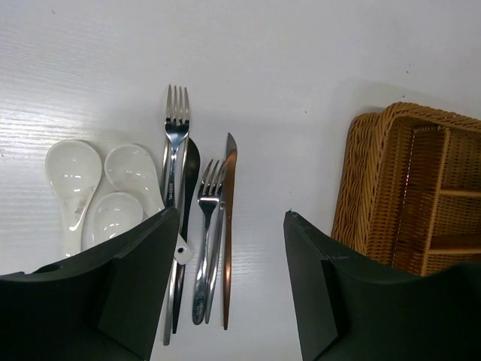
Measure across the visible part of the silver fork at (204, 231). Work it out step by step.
True size: about 17.0 cm
Endpoints: (192, 316), (214, 166)
Apparent size = sqrt((214 - 192)^2 + (316 - 166)^2) = 152 px
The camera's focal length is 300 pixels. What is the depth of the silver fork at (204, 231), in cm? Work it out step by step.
Distance from the camera = focal length * true size / apparent size = 300 * 17.0 / 152 = 33.6 cm
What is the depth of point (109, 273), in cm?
7.6
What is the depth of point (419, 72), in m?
0.43
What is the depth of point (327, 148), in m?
0.38
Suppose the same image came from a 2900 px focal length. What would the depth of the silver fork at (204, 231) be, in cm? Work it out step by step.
Distance from the camera = focal length * true size / apparent size = 2900 * 17.0 / 152 = 324.3 cm
